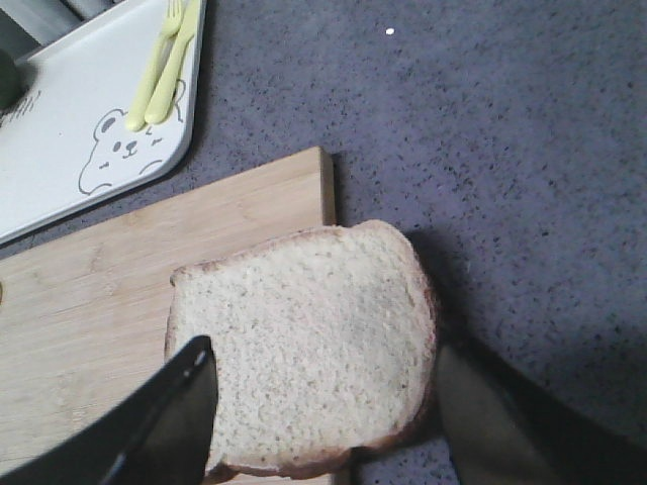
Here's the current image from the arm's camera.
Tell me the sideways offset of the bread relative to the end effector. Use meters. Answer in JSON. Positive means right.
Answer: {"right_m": -0.010}
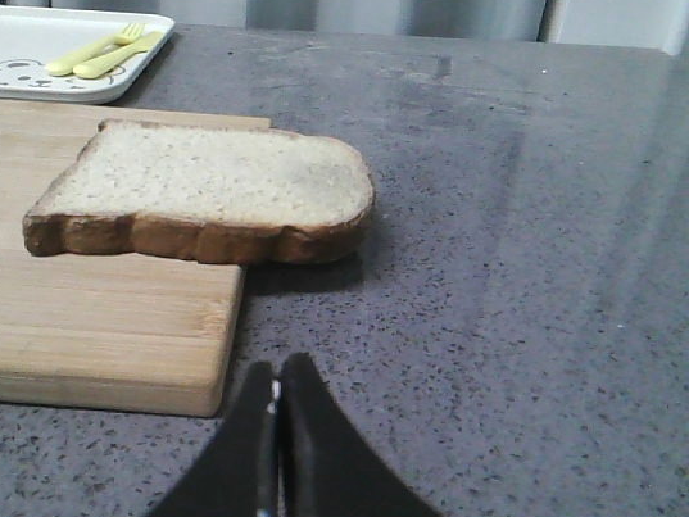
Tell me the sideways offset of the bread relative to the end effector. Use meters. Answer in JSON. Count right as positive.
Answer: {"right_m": -0.032}
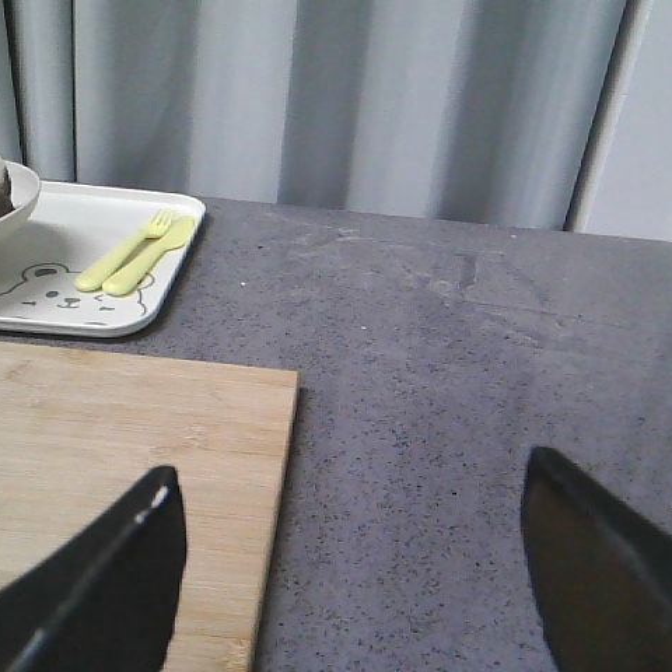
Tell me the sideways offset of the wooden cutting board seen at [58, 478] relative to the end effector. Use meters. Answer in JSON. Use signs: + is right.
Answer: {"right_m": -0.153}
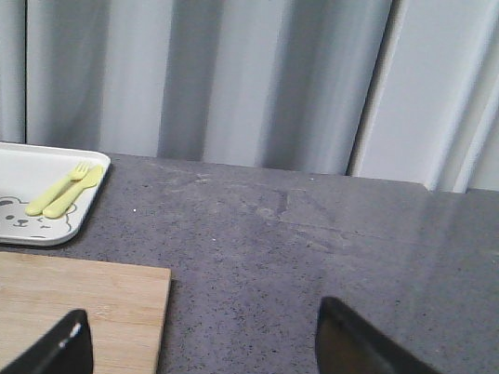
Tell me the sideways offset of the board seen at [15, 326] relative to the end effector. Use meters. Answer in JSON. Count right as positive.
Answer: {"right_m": -0.153}
